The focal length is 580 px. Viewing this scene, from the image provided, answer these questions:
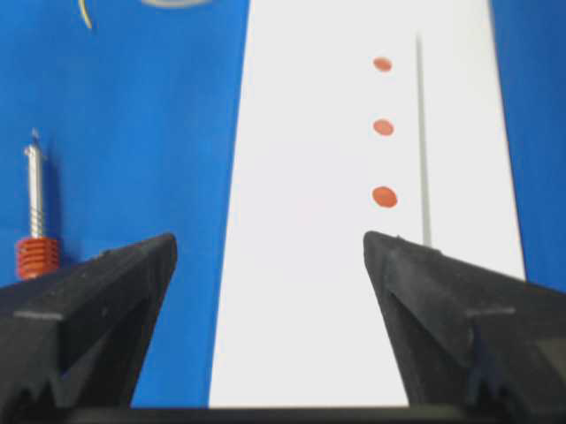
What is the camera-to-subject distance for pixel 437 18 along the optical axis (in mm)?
522

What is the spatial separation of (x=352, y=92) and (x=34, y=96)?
24.9 centimetres

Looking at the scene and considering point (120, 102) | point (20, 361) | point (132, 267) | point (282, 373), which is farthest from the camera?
point (120, 102)

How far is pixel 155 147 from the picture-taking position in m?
0.431

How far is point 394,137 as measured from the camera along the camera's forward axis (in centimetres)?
45.5

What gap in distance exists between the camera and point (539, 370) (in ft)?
0.240

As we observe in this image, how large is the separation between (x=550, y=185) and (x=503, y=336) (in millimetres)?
421

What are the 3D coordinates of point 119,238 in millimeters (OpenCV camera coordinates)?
(-110, 12, 397)

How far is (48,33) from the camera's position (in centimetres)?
46.7

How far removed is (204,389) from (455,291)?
11.67 inches

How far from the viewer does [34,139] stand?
422 mm

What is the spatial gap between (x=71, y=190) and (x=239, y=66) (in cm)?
16.9

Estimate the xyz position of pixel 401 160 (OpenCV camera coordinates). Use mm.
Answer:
(95, -46, 445)

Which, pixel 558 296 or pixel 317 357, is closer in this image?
pixel 558 296

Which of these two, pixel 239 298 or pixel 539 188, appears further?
pixel 539 188

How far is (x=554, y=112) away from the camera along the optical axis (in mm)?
488

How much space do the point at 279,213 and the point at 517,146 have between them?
8.21 inches

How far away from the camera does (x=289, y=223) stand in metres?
0.418

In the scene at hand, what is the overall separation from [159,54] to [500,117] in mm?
288

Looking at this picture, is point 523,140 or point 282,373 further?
point 523,140

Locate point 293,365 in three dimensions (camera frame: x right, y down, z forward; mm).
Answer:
(9, 95, 376)

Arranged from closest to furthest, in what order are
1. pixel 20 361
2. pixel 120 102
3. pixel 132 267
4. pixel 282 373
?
pixel 20 361 < pixel 132 267 < pixel 282 373 < pixel 120 102

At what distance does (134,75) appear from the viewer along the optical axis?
0.457m
